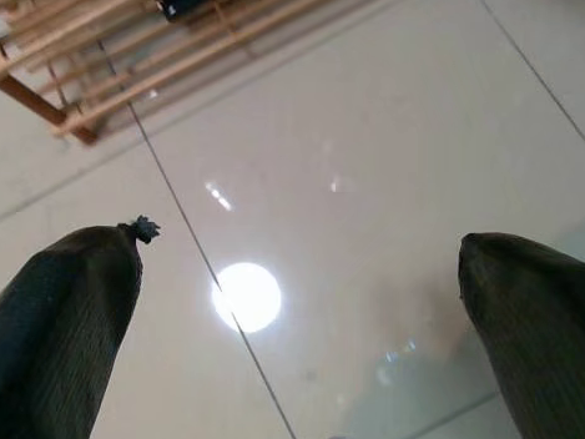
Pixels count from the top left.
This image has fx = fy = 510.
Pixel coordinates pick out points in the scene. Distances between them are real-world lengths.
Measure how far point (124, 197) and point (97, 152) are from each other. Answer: around 3.4 in
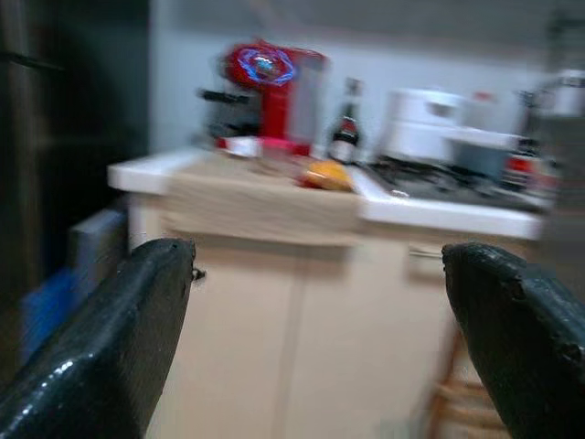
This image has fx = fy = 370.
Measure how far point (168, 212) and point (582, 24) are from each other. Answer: around 48.7 in
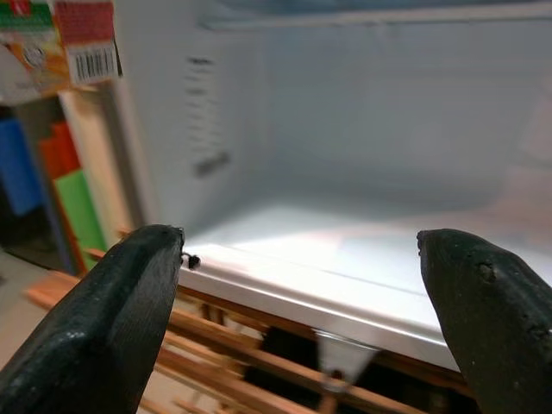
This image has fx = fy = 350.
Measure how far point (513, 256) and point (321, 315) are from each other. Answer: around 8.1 in
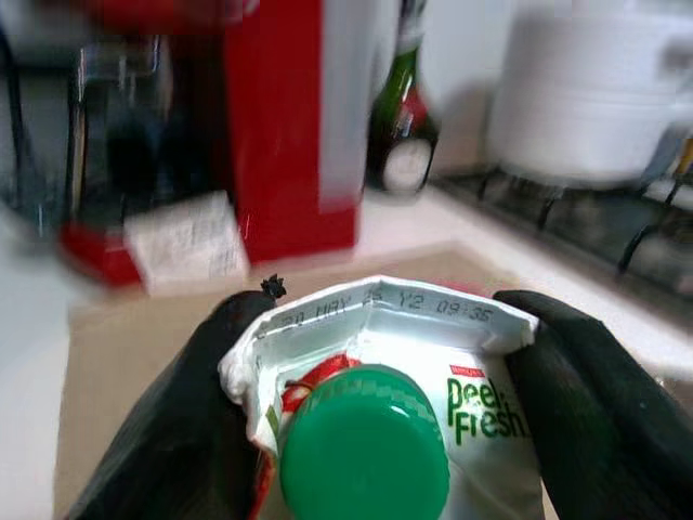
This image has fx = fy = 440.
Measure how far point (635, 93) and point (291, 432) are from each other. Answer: around 19.5 in
